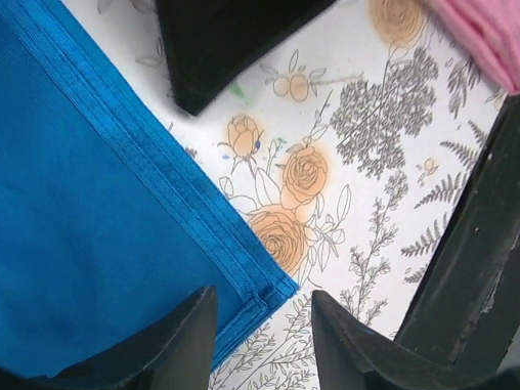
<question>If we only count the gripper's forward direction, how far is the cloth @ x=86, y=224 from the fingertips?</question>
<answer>The axial distance from the jaws to the cloth @ x=86, y=224 is 0.031 m.</answer>
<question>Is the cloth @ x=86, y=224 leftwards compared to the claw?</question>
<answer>yes</answer>
